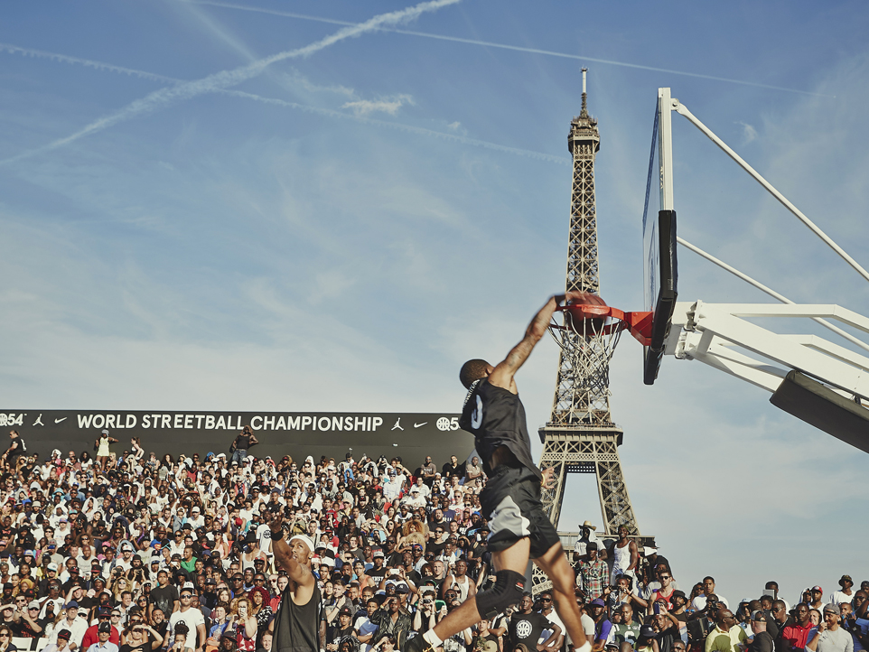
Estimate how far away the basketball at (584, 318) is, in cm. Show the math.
Edges: (585, 293), (585, 335)
Physical span ≈ 30.6 cm
Span in pixels = 335 − 293 = 42 px
Focal length ≈ 850 px
Depth = focal length × physical span / span in pixels = 850 × 30.6 / 42 = 619.3 cm
